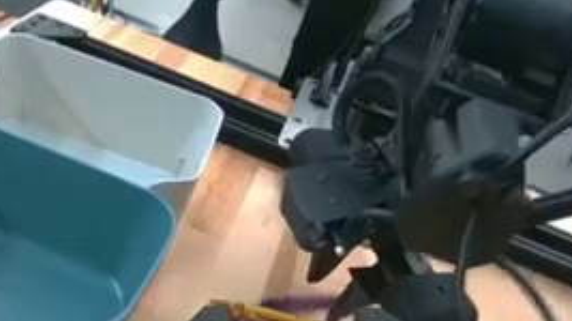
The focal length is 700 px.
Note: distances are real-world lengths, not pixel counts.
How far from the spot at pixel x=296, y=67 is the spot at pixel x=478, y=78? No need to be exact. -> Roughly 0.66 m
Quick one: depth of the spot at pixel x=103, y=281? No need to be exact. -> Roughly 0.47 m
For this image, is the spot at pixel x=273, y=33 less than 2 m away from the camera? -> No
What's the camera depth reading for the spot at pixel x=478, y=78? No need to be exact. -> Roughly 0.39 m
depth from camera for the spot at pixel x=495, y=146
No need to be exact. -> Roughly 0.35 m
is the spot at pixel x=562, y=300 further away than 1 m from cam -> No
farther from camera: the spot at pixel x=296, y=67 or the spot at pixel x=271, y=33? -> The spot at pixel x=271, y=33
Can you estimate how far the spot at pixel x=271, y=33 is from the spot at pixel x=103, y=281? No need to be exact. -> Roughly 3.06 m
